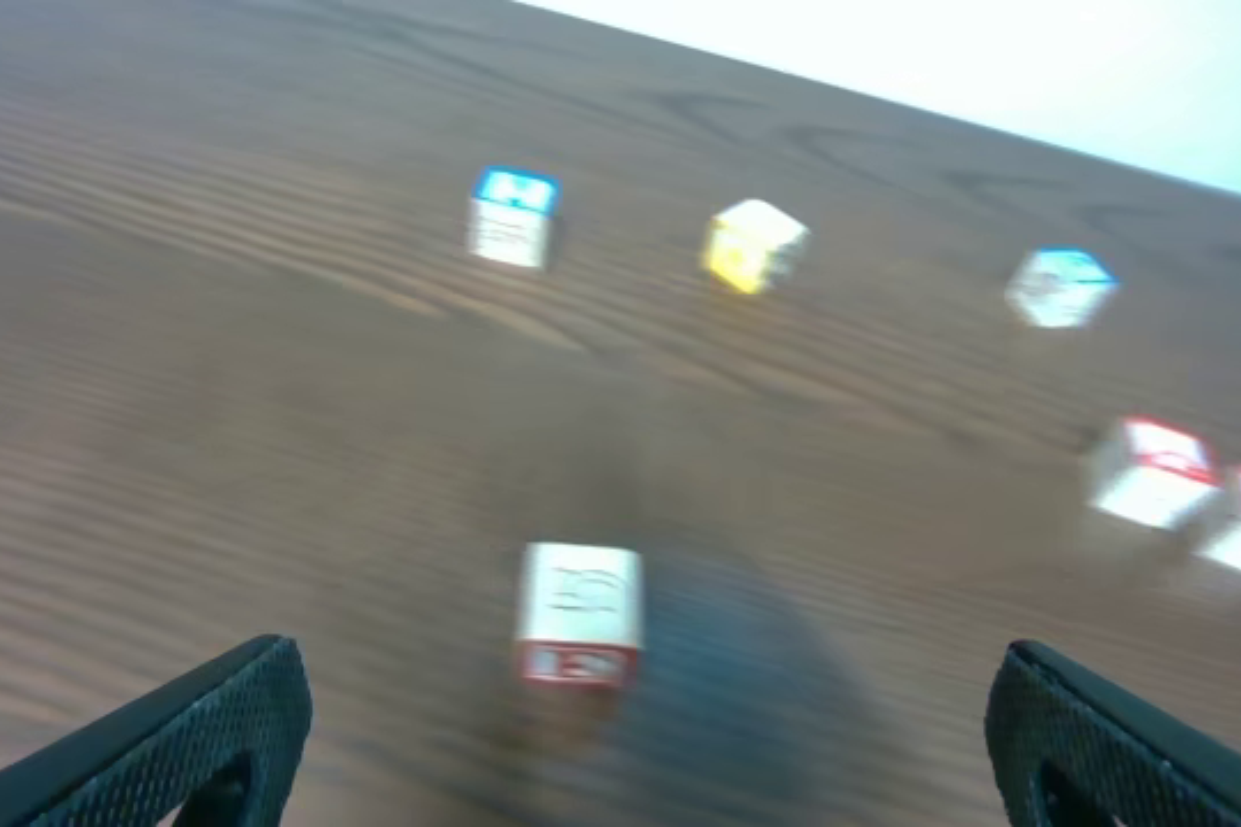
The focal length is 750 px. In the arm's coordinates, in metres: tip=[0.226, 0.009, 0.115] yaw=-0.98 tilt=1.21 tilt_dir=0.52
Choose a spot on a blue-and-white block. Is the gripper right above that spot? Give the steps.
Blue-and-white block: pixel (1062, 286)
Going straight down, the gripper lands: below the image
Gap right in the image: about 0.237 m
Gap up in the image: about 0.266 m
Image right, in the arm's axes = (cos(yaw), sin(yaw)) = (cos(-0.98), sin(-0.98)) = (0.557, -0.830)
Image up, in the arm's axes = (-sin(yaw), cos(yaw)) = (0.830, 0.557)
Move = gap right * image right + gap up * image up = 0.237 * (0.557, -0.830) + 0.266 * (0.830, 0.557) = (0.353, -0.049) m
Goal = tip + move = (0.226, 0.009) + (0.353, -0.049) = (0.579, -0.040) m
Length of the move = sqrt(0.353^2 + (-0.049)^2) = 0.356 m
Lined up (within 0.02 m)? 0.356 >= 0.02, so no
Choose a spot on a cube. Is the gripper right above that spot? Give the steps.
Cube: pixel (515, 196)
Going straight down, the gripper lands: below the image
Gap right in the image: about -0.038 m
Gap up in the image: about 0.249 m
Image right, in the arm's axes = (cos(yaw), sin(yaw)) = (cos(-0.98), sin(-0.98)) = (0.557, -0.830)
Image up, in the arm's axes = (-sin(yaw), cos(yaw)) = (0.830, 0.557)
Move = gap right * image right + gap up * image up = -0.038 * (0.557, -0.830) + 0.249 * (0.830, 0.557) = (0.186, 0.170) m
Goal = tip + move = (0.226, 0.009) + (0.186, 0.170) = (0.412, 0.179) m
Length of the move = sqrt(0.186^2 + 0.170^2) = 0.252 m
Lined up (within 0.02 m)? 0.252 >= 0.02, so no
